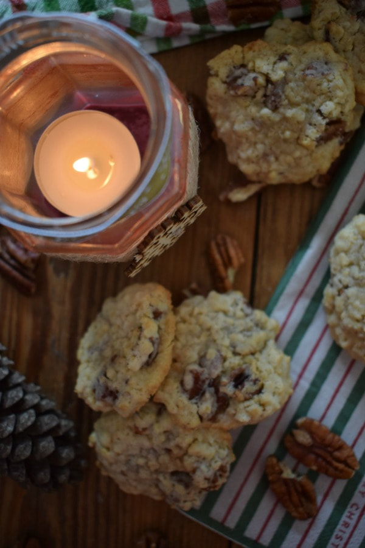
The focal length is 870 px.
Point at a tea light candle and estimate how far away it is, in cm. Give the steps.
Position in the image: (85, 162)
Opposite edges: (47, 199), (124, 126)
Span in the image = sqrt((124 - 47)**2 + (199 - 126)**2) = 106 px
Physical span ~ 4.2 cm
Distance from the camera = focal length * physical span / span in the image = 870 * 4.2 / 106 = 34.5 cm
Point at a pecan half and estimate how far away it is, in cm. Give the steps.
Position in the image: (321, 449)
Opposite edges: (292, 430), (354, 471)
Span in the image = sqrt((354 - 292)**2 + (471 - 430)**2) = 74 px
Physical span ~ 3.1 cm
Distance from the camera = focal length * physical span / span in the image = 870 * 3.1 / 74 = 36.4 cm
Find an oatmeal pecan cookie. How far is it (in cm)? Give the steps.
Position in the image: (282, 108)
Opposite edges: (208, 79), (350, 134)
Span in the image = sqrt((350 - 208)**2 + (134 - 79)**2) = 152 px
Physical span ~ 6.2 cm
Distance from the camera = focal length * physical span / span in the image = 870 * 6.2 / 152 = 35.5 cm
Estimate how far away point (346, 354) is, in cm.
37.0
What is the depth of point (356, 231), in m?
0.354
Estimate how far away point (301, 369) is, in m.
0.373
